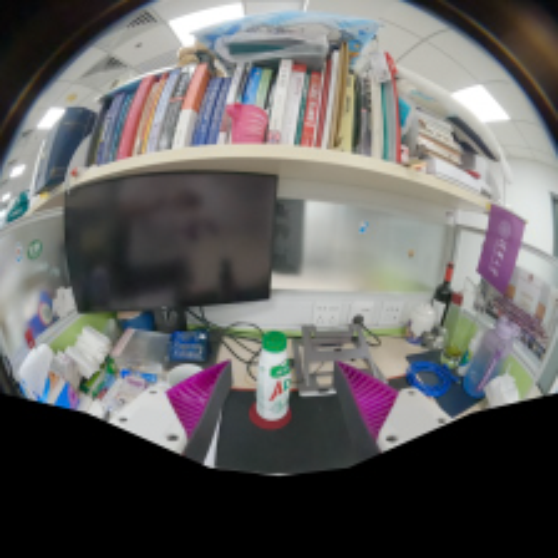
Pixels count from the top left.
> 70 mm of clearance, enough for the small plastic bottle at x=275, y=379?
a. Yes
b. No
a
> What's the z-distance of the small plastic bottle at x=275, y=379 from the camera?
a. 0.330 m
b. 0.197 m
a
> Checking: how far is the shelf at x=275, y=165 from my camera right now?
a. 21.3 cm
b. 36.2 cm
b
